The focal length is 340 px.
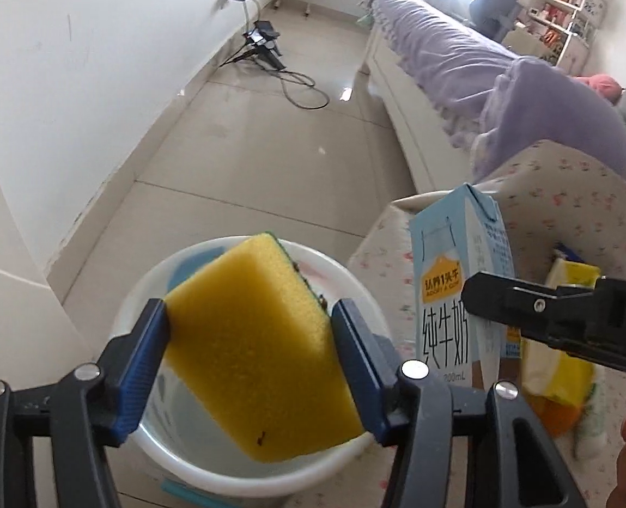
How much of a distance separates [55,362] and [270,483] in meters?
0.29

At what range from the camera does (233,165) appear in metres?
0.78

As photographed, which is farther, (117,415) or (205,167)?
(205,167)

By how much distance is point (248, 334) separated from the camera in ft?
0.34

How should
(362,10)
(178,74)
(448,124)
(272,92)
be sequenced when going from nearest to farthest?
(448,124), (178,74), (272,92), (362,10)

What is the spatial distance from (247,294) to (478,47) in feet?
2.51

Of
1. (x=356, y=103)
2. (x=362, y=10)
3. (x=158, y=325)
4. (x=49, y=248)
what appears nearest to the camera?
(x=158, y=325)

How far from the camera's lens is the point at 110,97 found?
0.45 meters

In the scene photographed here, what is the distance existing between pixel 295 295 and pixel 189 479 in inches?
5.09

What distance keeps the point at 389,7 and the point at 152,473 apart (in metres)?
1.45

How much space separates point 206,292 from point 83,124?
465 mm

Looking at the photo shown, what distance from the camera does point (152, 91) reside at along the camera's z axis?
0.61 m

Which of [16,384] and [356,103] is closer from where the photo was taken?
[16,384]

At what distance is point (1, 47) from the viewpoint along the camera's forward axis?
0.17 meters

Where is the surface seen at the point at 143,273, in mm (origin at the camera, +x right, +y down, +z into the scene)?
(-294, 38, 532)

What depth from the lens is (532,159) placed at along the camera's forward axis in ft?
0.93

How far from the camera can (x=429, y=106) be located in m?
0.81

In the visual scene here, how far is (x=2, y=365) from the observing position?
0.17 meters

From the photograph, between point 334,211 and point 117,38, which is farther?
point 334,211

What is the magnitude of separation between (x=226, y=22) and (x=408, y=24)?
0.68m

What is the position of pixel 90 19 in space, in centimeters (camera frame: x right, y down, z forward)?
(-29.1, -32.1, 29.6)

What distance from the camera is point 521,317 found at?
0.11m

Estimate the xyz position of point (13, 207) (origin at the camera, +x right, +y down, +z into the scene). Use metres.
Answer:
(-0.352, -0.047, 0.277)
